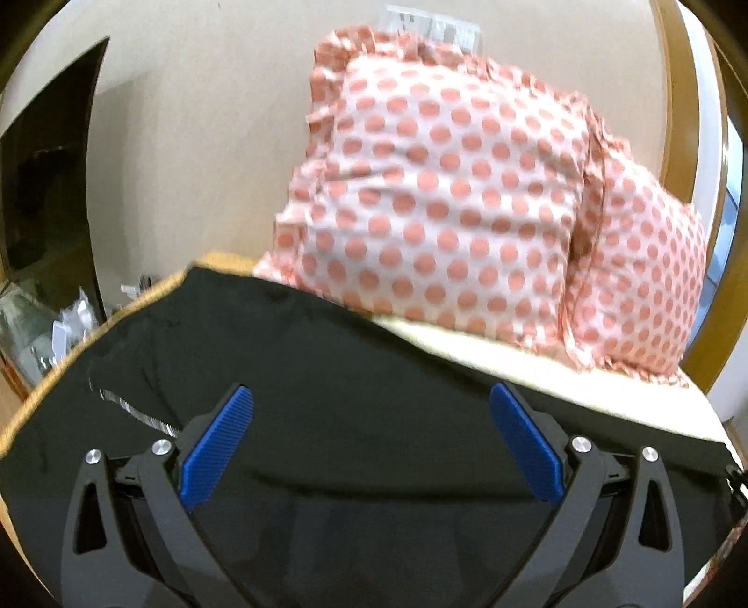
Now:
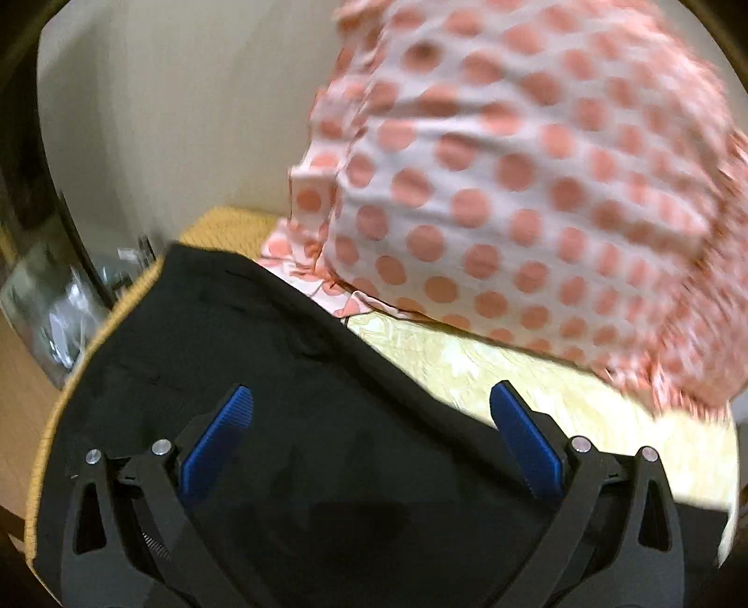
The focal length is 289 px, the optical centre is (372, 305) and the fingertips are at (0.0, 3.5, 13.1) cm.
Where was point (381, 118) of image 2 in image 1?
[332, 183]
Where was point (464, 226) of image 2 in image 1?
[389, 241]
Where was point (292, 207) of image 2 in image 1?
[274, 244]
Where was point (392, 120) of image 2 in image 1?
[338, 184]
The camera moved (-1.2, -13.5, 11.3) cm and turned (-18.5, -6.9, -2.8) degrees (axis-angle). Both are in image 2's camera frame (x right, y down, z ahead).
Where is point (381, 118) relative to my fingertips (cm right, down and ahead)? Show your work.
In image 1: (332, 183)
Lens distortion: too large to triangulate
Depth ≈ 18.1 cm
Right of the camera ≈ 0.6 cm
Down from the camera ≈ -13.9 cm
Offset = (right, down, depth) - fingertips = (0.6, -13.9, 18.1) - (0.0, 3.5, 13.1) = (0.6, -17.4, 5.0) cm
If I closed now, would that point be between the fingertips? no
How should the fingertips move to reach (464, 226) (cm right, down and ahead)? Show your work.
In image 1: (389, 241)
Lens distortion: small
Corrected for the turn = (389, 241) rotated by (18.5, 6.9, 2.8) degrees = (436, 131)
Parallax in y = 131 - 226 = -95 px
Pixels from centre = 131 - 305 = -174 px
Depth = (focal length · move down - pixels from centre · move ahead) / parallax = (289 · (-13.5) - (-174) · 11.3) / (-95) = (-3901.5 - (-1966.2)) / (-95) = -1935.3 / (-95) = 20.4 cm
Right of the camera ≈ 6.9 cm
Down from the camera ≈ -6.0 cm
Offset = (right, down, depth) - fingertips = (6.9, -6.0, 20.4) - (0.0, 3.5, 13.1) = (6.9, -9.5, 7.3) cm
If I closed now, would that point be between the fingertips? no
